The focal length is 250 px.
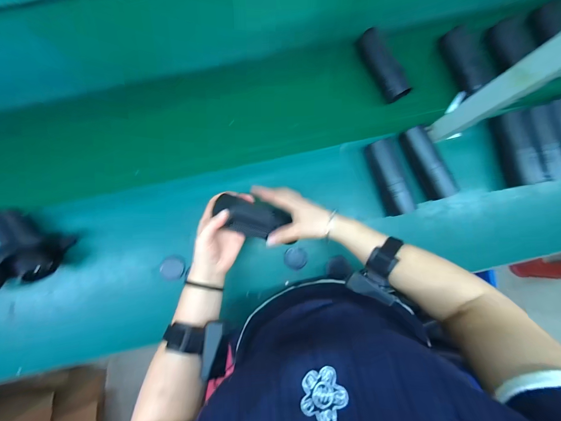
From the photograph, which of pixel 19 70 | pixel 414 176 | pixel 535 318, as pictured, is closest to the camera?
pixel 414 176

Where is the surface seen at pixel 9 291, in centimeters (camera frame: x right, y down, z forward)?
(-57.0, 17.0, 51.8)

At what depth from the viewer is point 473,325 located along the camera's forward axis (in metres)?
0.278

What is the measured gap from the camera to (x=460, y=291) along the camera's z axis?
30.2cm

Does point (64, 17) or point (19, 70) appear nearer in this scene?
point (64, 17)

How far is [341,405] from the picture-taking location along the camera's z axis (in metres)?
0.185

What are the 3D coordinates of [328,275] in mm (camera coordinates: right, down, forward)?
(103, 139, 528)

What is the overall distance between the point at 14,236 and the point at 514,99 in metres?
0.931

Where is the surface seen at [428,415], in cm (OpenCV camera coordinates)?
(10.0, 13.8, 16.6)

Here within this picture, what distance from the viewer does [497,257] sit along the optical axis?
1.925ft

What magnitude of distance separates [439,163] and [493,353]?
14.32 inches

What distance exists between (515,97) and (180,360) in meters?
0.626

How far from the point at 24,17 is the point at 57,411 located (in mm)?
1425

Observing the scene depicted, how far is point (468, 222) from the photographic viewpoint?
1.912 feet

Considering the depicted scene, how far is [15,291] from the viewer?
52.5 centimetres

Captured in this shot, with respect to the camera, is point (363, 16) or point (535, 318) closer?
point (363, 16)

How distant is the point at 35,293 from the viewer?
1.751ft

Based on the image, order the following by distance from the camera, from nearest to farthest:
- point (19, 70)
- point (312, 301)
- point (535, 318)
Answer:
point (312, 301), point (19, 70), point (535, 318)

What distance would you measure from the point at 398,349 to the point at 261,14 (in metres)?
1.074

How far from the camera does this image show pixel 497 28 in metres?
0.609

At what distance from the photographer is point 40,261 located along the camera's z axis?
1.597ft

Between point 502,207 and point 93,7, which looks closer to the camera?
point 502,207

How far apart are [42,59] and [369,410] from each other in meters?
1.282
